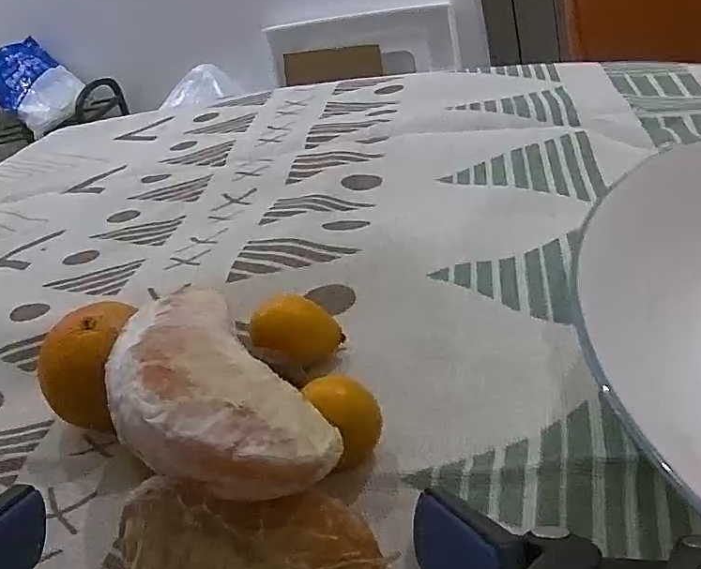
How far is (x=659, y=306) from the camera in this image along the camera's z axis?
183 mm

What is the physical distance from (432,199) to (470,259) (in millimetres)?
52

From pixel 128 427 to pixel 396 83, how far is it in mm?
346

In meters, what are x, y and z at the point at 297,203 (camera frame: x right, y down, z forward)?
(-0.023, -0.036, 0.312)

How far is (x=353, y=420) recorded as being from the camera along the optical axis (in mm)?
177

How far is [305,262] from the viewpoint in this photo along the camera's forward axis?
0.262 meters

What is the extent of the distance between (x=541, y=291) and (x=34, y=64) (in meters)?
1.912

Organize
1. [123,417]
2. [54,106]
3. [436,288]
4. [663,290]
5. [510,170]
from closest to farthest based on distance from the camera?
[123,417] < [663,290] < [436,288] < [510,170] < [54,106]

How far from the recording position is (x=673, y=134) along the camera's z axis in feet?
1.006

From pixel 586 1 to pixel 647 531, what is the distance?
0.522m

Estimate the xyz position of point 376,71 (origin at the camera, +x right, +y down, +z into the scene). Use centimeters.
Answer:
(7.4, -51.2, 164.2)

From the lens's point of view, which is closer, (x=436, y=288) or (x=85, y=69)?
(x=436, y=288)

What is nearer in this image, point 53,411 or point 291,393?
point 291,393

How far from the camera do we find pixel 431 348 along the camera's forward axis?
0.215 m

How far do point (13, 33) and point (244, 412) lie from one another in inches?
81.52

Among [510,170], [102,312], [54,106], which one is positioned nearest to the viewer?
[102,312]

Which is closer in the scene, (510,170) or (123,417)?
(123,417)

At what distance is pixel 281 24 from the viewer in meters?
1.668

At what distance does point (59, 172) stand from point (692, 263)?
394mm

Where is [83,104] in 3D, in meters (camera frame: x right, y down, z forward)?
(-0.729, -0.516, 1.818)

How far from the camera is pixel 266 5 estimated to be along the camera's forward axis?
1.649 meters

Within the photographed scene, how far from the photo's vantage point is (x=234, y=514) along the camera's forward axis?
151mm

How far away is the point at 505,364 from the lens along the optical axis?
0.204 meters
